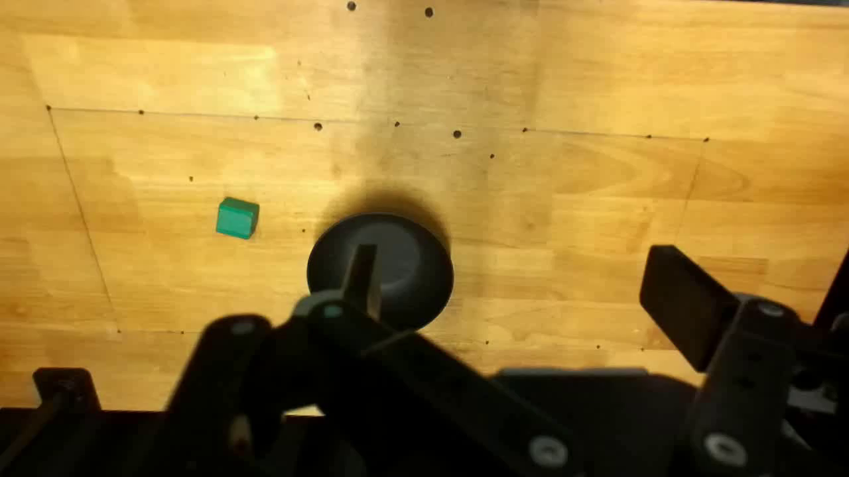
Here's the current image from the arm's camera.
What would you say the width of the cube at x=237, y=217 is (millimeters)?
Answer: 38mm
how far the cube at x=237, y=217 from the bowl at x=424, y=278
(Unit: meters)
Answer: 0.20m
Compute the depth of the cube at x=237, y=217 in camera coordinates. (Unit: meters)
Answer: 0.47m
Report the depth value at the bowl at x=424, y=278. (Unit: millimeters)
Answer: 509mm
